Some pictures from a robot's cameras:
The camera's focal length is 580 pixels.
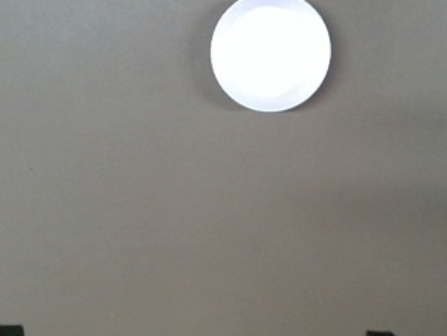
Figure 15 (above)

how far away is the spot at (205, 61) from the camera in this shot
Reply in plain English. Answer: The estimated depth of the spot at (205, 61) from the camera is 24.4 inches.
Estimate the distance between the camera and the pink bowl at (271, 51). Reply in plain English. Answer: In camera coordinates, the pink bowl at (271, 51) has a depth of 23.9 inches.
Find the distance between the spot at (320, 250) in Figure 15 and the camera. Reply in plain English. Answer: The z-distance from the camera to the spot at (320, 250) in Figure 15 is 25.7 inches.
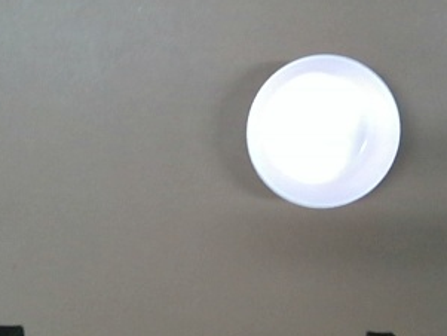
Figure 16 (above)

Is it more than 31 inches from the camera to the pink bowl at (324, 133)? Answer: no
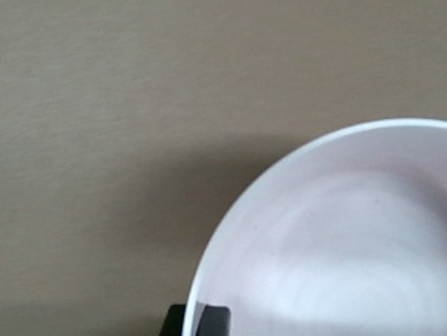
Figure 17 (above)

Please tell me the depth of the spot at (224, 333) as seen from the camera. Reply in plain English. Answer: Judging by eye, the spot at (224, 333) is 5.8 inches from the camera.
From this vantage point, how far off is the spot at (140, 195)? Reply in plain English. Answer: The image puts the spot at (140, 195) at a depth of 7.2 inches.
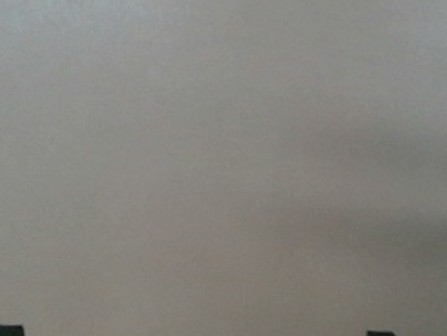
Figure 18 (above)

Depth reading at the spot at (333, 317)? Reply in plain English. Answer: In this image, the depth of the spot at (333, 317) is roughly 25.9 inches.
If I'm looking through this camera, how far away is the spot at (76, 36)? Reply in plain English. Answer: The spot at (76, 36) lies at roughly 23.6 inches from the camera.
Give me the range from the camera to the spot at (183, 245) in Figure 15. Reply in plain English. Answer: The estimated depth of the spot at (183, 245) in Figure 15 from the camera is 26.1 inches.
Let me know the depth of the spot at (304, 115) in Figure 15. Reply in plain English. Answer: From where the picture was taken, the spot at (304, 115) in Figure 15 is about 24.6 inches away.
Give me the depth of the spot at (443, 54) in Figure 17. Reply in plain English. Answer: The depth of the spot at (443, 54) in Figure 17 is 7.1 inches.
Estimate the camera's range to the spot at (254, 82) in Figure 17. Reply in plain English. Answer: The distance between the camera and the spot at (254, 82) in Figure 17 comes out to 7.1 inches.
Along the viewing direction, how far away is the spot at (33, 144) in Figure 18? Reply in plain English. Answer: The camera is separated from the spot at (33, 144) in Figure 18 by 24.5 inches.
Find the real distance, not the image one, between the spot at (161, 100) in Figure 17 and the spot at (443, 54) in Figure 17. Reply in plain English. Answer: The real-world distance between the spot at (161, 100) in Figure 17 and the spot at (443, 54) in Figure 17 is approximately 3.6 inches.
